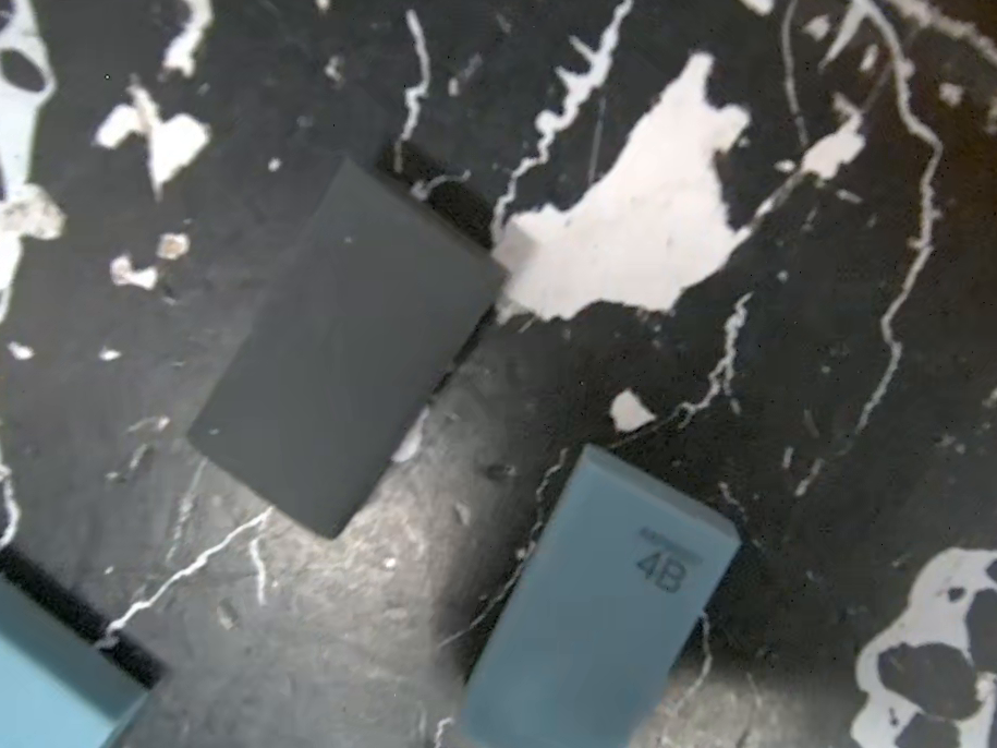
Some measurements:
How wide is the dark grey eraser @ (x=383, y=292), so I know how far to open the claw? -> 2.5 cm
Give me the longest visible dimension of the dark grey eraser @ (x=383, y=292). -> 4.4 cm
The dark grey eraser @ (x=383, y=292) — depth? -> 9.8 cm
